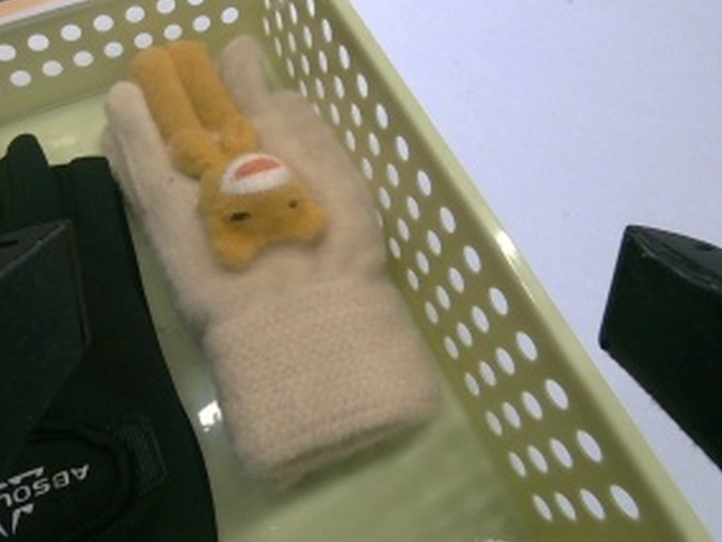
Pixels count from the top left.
Q: What distance separates the single orange plush animal @ (236, 188) from the spot at (333, 112)? Report lengths in cm. Format: JSON
A: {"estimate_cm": 6.7}
Q: What distance separates the yellow basket @ (482, 335) from the cream knitted glove @ (302, 322)? Report lengths in cm. Format: JSON
A: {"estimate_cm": 5.9}
Q: What distance separates the spot at (601, 249) from the spot at (690, 391)? Report lengths in cm. Format: JSON
A: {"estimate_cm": 19.4}
Q: What distance separates the spot at (652, 112) from the spot at (411, 434)? Report lengths in cm. Format: JSON
A: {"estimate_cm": 21.6}
Q: What distance separates the spot at (525, 436) from the spot at (457, 325)? Report lengths in cm. Format: JSON
A: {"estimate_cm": 4.2}
